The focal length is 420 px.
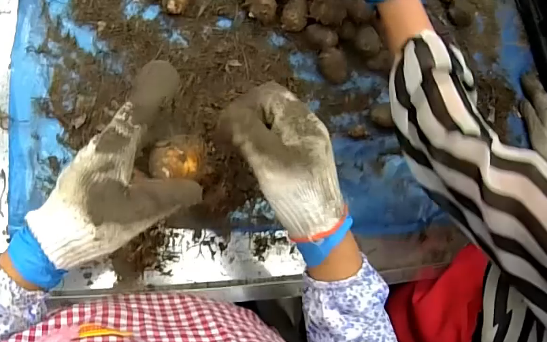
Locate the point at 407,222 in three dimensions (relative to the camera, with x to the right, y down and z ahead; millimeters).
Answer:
(200, 66, 590)

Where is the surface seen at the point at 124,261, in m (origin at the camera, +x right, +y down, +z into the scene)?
(-0.169, 0.104, 0.449)

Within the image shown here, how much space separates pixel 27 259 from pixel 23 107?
0.260 metres

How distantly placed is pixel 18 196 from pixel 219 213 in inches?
9.42

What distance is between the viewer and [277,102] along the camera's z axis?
31.3 cm

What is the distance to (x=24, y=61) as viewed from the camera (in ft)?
1.461

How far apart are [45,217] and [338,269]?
0.231 m

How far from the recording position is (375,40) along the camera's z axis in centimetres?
56.8

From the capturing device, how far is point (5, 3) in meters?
0.450

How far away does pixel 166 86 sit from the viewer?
0.289 m

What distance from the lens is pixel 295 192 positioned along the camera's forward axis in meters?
0.307

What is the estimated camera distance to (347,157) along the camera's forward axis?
567 mm

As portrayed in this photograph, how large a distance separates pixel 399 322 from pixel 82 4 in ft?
2.086

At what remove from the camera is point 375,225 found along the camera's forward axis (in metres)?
0.570

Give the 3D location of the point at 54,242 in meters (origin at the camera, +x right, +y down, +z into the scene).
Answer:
(-0.150, 0.048, 0.257)

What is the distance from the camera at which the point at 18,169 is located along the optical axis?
427mm
